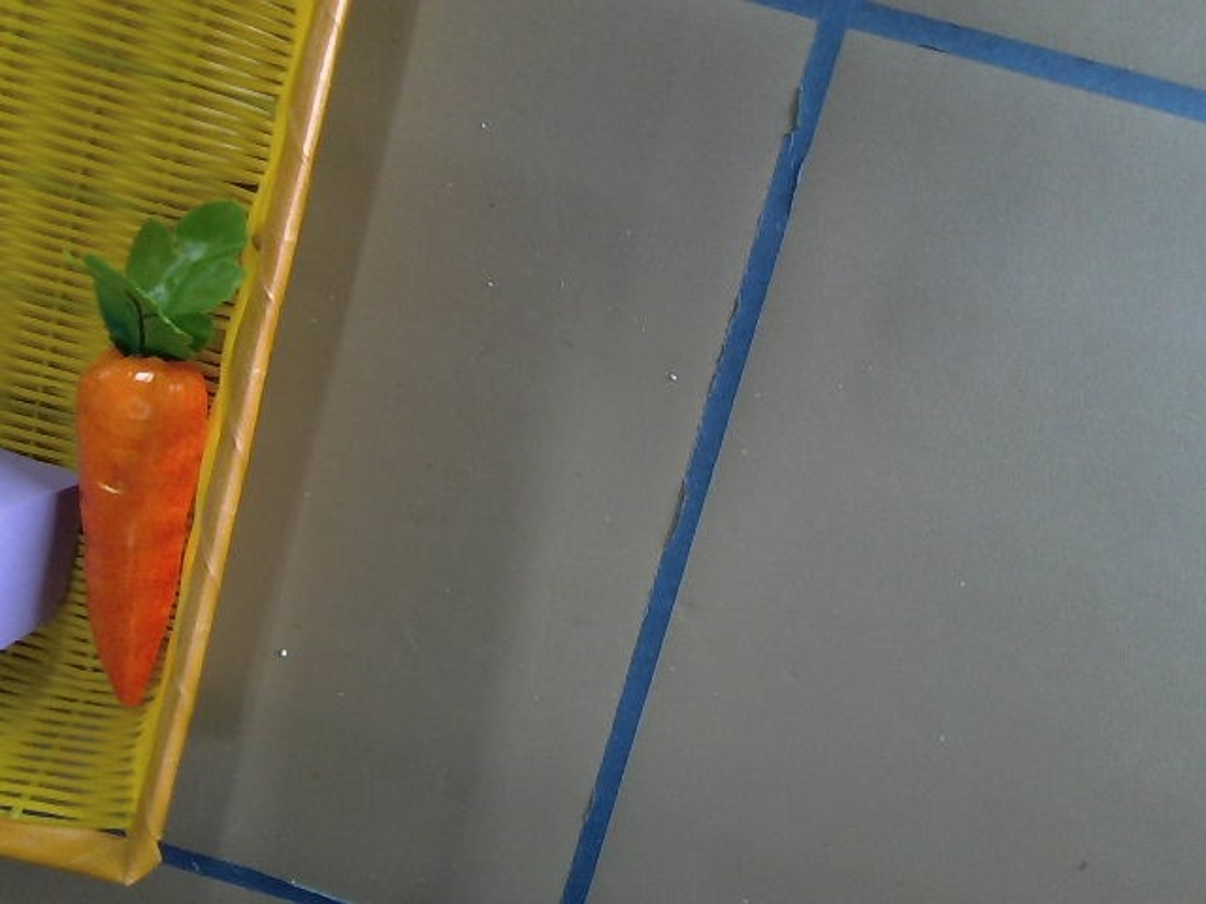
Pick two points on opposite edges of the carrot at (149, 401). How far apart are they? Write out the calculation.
Real size ≈ 18.3 cm
Edge pixels: (119, 698), (167, 226)
Size in the image = sqrt((167 - 119)^2 + (698 - 226)^2) = 474 px
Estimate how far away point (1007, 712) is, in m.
0.343
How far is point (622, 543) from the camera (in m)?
0.341
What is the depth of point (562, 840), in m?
0.362
